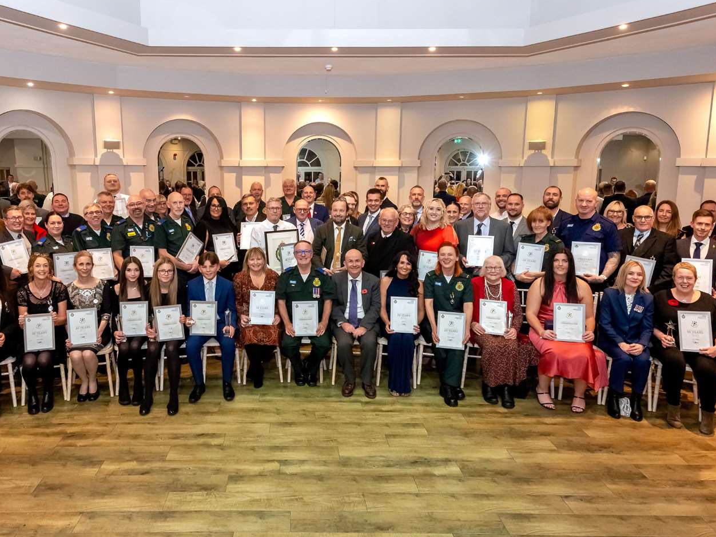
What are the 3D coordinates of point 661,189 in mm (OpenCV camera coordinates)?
(5064, -1315, 9988)

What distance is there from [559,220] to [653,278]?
1134 mm

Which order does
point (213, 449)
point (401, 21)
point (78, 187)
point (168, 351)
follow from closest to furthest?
point (213, 449) → point (168, 351) → point (401, 21) → point (78, 187)

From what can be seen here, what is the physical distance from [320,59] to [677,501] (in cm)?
734

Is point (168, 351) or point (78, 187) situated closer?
point (168, 351)

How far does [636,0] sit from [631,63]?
2.36 m

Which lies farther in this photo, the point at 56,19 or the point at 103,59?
the point at 103,59

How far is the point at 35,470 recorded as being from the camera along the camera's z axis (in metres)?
3.98

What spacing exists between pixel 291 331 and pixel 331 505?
2.25 metres

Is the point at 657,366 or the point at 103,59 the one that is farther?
the point at 103,59

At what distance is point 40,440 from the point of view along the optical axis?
4.46 meters

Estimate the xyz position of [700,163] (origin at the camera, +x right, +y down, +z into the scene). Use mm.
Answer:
(5175, -1582, 9103)

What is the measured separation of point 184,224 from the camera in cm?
637

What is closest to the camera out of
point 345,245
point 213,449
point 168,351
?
point 213,449

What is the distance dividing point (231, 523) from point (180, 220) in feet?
12.6

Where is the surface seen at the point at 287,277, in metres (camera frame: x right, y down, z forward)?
(-0.73, 0.09, 5.75)

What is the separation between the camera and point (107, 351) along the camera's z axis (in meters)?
5.30

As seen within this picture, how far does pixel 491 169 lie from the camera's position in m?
11.1

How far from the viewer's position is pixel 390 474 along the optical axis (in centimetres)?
415

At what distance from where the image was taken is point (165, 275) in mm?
5355

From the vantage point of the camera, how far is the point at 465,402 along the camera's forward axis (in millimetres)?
5595

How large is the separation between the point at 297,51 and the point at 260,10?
0.79 meters

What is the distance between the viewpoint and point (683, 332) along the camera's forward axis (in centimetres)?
529
